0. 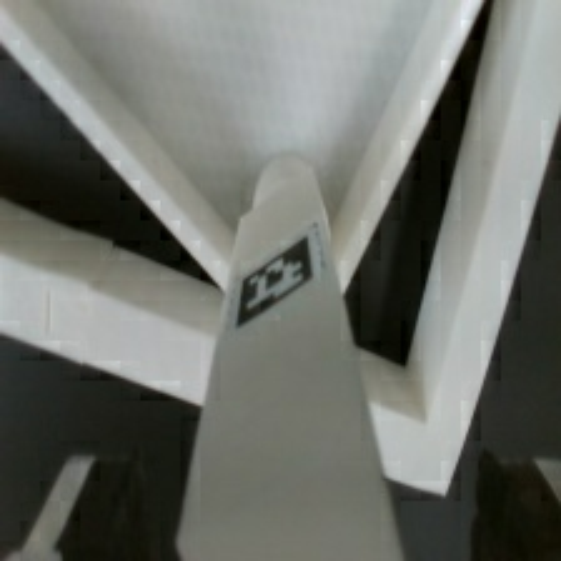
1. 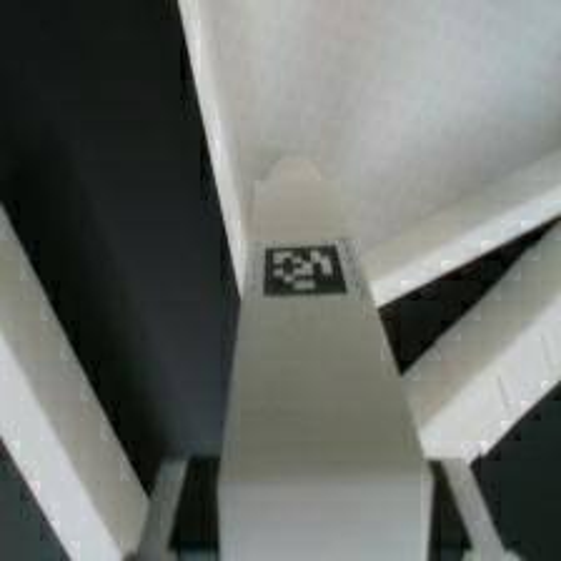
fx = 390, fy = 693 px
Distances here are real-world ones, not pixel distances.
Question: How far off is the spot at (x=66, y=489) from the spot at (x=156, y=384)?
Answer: approximately 46 mm

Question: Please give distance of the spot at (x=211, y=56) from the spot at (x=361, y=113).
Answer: approximately 66 mm

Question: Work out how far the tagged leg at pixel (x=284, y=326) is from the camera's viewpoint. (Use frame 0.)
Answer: approximately 90 mm

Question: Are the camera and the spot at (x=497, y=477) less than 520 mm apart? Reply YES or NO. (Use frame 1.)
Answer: YES

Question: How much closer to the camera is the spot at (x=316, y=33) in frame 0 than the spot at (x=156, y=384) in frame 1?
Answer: 30 mm

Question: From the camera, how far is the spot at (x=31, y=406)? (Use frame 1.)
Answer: approximately 169 mm

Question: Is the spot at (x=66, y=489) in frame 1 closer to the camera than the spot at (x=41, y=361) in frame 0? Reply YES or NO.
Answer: YES

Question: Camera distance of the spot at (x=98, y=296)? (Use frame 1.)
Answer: approximately 193 mm

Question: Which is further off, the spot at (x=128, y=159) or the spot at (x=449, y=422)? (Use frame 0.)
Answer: the spot at (x=449, y=422)

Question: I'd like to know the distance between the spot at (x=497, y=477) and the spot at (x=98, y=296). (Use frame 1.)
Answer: approximately 210 mm

